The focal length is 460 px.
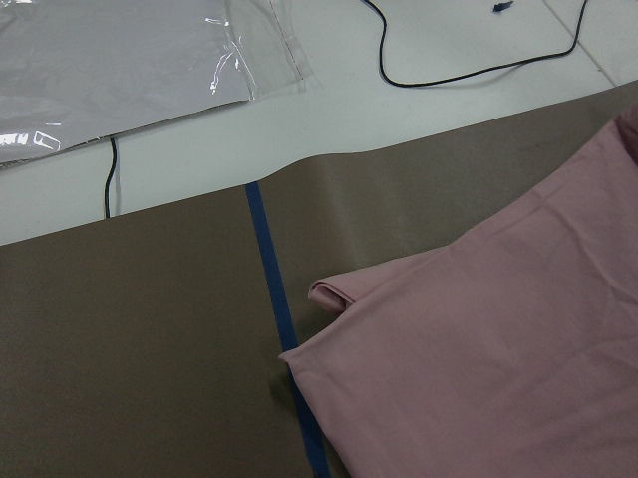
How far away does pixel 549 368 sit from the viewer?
27.0cm

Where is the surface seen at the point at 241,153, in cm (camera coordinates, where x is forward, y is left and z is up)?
(49.4, 8.3, 9.4)

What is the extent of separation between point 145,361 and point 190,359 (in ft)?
0.095

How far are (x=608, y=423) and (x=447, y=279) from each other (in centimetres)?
11.8

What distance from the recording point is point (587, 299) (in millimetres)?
289

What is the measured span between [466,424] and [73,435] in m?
0.227

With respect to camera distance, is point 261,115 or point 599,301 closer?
point 599,301

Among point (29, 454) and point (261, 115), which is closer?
point (29, 454)

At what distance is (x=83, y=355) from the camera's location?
0.293m

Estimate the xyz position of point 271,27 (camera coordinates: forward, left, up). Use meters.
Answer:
(0.586, 0.060, 0.272)

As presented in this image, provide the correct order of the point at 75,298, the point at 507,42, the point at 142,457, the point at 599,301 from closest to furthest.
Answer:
the point at 142,457, the point at 599,301, the point at 75,298, the point at 507,42

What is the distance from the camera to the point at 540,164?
339 mm

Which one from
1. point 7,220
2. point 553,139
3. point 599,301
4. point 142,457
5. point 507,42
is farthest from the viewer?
point 507,42

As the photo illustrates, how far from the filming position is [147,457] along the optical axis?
0.860ft

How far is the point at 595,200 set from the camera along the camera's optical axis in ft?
1.056

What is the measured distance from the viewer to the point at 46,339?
30.0 cm

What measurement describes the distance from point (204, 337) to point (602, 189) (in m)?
0.290

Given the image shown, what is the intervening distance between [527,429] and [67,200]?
46.3 cm

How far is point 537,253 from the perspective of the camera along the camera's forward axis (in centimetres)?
30.6

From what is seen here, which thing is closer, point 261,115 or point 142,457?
point 142,457

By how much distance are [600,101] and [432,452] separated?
29.7cm

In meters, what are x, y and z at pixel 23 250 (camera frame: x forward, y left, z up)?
(0.333, 0.213, -0.006)

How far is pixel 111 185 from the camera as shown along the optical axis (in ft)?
1.593
